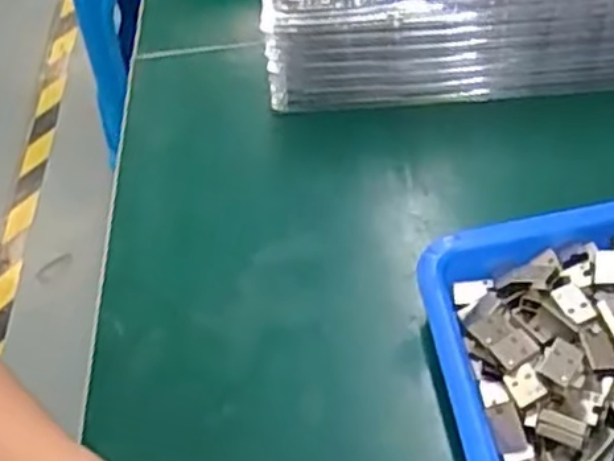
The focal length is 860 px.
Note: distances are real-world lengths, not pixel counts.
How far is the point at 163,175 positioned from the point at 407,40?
151 millimetres

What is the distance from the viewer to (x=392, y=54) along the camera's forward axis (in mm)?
462

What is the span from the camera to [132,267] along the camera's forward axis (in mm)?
423

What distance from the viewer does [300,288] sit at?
1.334 feet

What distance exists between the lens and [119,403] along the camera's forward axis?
37.9 cm

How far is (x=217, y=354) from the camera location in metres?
0.383

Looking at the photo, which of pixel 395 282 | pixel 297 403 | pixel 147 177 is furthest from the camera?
pixel 147 177

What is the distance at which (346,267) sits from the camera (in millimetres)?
412

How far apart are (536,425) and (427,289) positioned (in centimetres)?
7.5

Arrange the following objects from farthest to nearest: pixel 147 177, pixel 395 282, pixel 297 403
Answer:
1. pixel 147 177
2. pixel 395 282
3. pixel 297 403

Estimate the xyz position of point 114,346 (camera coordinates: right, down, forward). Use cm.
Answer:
(-8.2, 5.1, 39.4)

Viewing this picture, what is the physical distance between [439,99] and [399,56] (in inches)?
1.45

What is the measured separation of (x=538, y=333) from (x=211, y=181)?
0.209 meters

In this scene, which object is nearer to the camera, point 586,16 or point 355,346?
point 355,346

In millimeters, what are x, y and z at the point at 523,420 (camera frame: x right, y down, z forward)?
(81, 71, 315)

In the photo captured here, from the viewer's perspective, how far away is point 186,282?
16.44 inches

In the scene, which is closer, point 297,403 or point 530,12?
point 297,403

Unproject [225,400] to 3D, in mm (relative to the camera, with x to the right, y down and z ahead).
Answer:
(-33, 71, 370)

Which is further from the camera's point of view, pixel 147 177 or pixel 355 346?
pixel 147 177

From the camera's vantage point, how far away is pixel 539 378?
0.318 metres

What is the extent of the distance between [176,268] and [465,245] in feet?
0.459

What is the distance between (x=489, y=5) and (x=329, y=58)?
0.091 m

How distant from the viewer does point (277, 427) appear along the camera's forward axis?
36.0 cm
